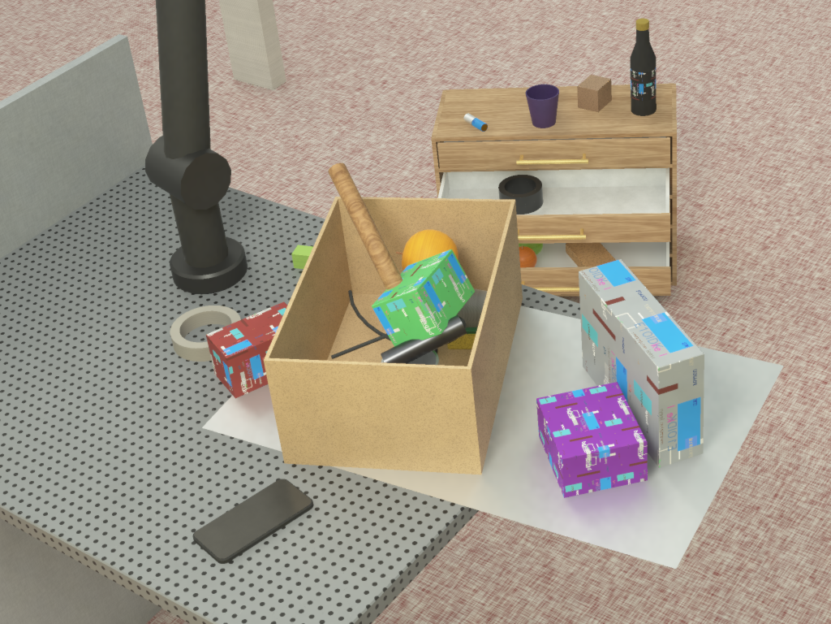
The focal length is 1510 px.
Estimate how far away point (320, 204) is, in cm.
424.1
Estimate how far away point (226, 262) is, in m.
2.293
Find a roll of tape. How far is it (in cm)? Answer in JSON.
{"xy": [195, 322], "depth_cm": 221.8}
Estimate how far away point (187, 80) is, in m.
2.124
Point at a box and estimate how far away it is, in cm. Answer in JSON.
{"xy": [643, 360], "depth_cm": 182.4}
